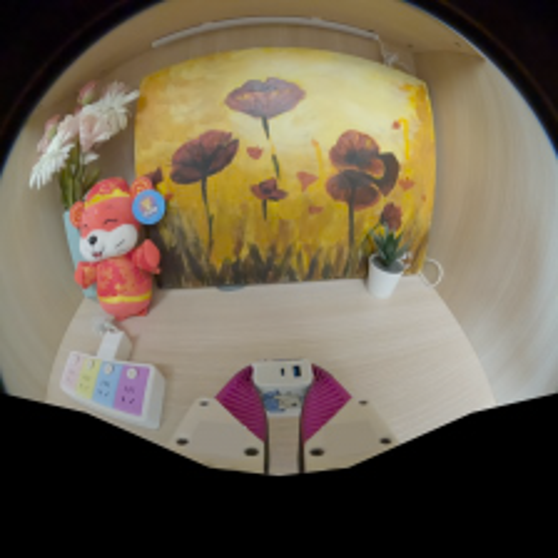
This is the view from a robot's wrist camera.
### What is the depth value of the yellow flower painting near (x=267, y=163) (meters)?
roughly 0.269 m

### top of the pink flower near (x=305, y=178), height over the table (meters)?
roughly 0.174 m

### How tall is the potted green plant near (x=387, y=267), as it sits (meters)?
roughly 0.122 m

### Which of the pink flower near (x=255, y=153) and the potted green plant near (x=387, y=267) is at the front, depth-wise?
the pink flower

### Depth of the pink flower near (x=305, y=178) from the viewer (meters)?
roughly 0.281 m

